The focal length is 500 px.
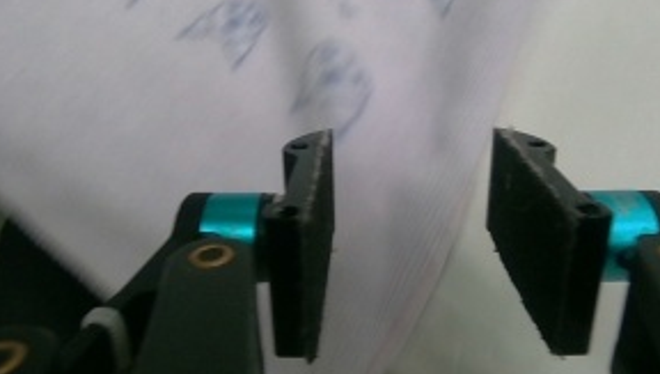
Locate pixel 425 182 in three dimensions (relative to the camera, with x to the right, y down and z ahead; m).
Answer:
(0.022, -0.001, 0.113)

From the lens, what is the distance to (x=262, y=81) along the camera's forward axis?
145 millimetres

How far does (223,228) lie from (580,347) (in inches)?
2.26

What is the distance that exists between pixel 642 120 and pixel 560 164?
1.10 inches

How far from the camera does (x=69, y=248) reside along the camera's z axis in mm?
128

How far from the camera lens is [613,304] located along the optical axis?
9.7 centimetres

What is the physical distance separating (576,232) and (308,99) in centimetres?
8.5

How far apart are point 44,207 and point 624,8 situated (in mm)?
181

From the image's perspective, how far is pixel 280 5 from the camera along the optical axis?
0.161 meters

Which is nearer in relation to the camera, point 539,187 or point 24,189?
point 539,187

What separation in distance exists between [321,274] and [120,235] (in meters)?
0.062

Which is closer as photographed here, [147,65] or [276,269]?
[276,269]

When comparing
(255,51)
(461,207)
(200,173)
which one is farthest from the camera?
(255,51)

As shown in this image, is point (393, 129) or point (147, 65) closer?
point (393, 129)

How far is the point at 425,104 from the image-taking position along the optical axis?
127mm

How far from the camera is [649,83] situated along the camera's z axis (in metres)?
0.137

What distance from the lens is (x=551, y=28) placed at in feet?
0.494

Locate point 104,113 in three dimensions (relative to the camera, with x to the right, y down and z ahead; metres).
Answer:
(-0.065, -0.021, 0.146)

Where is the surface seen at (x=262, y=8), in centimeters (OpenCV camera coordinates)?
(-2.2, -5.9, 16.3)

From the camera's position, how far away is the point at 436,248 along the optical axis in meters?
0.101

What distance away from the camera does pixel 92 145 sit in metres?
0.139

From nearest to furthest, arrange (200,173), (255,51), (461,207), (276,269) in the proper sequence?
(276,269)
(461,207)
(200,173)
(255,51)

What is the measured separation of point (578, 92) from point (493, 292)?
76 mm
